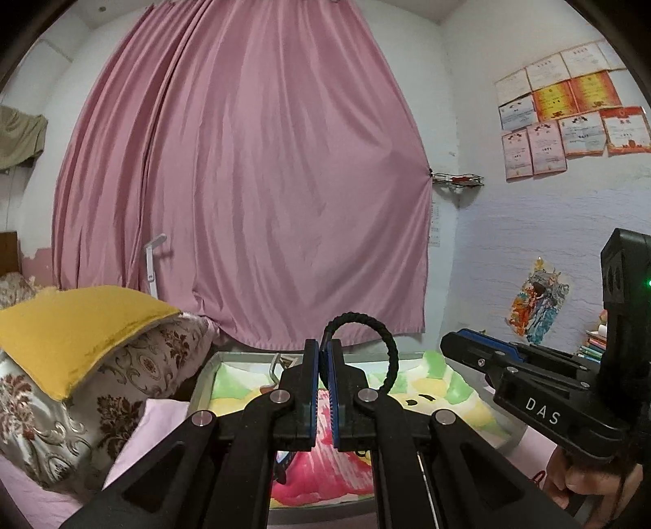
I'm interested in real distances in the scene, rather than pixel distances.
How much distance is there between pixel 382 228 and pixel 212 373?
3.851ft

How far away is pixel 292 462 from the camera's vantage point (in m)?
0.185

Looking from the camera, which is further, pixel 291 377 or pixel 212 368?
pixel 212 368

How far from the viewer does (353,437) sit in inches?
2.50

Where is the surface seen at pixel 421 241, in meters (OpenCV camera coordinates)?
(0.576, -0.243, 1.350)

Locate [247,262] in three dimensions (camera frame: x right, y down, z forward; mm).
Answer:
(-380, -110, 1243)

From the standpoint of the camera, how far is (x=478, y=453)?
0.047 m

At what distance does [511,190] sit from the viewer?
939 mm

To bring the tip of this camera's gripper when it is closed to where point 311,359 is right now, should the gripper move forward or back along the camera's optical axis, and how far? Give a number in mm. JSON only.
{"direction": "back", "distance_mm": 30}

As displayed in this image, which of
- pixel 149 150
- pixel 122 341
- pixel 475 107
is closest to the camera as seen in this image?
pixel 122 341

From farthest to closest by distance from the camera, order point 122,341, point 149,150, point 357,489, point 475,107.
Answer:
point 475,107 > point 149,150 > point 122,341 > point 357,489

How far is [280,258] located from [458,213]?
3.732ft

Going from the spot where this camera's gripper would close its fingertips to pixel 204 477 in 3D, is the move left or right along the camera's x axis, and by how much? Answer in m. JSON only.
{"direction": "left", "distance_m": 0.031}

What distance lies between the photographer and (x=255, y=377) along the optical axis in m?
0.328

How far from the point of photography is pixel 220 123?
3.514ft

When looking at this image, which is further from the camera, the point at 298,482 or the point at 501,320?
the point at 501,320

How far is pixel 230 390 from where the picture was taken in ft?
0.944

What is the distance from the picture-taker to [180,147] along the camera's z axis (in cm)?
105.0

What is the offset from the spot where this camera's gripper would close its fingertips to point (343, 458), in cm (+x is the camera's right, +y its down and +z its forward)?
(2.1, 13.1, 6.5)

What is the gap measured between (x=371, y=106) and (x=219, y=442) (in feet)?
5.002

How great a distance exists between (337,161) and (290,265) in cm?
60.0

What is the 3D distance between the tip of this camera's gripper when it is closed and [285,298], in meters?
1.187

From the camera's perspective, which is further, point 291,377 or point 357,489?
point 357,489

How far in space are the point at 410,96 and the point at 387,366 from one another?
1.616 m

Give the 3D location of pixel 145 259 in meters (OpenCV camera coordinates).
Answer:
(-0.936, -0.129, 1.084)

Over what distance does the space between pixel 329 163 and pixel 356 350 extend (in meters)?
1.054

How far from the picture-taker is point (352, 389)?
8.2 cm
